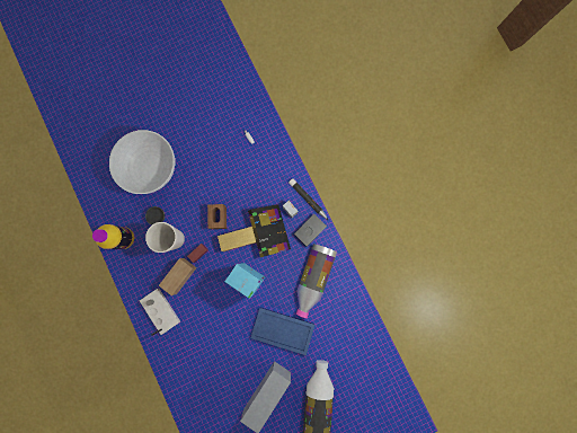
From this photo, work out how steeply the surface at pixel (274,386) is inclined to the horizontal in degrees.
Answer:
0°
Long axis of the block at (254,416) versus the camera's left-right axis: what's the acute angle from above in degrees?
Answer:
57°
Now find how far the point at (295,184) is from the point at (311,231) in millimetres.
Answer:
134 mm
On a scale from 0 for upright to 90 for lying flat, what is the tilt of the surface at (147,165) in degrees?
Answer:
90°
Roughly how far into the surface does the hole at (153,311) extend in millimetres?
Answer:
5 mm
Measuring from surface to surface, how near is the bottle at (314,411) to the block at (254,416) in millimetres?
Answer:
45 mm
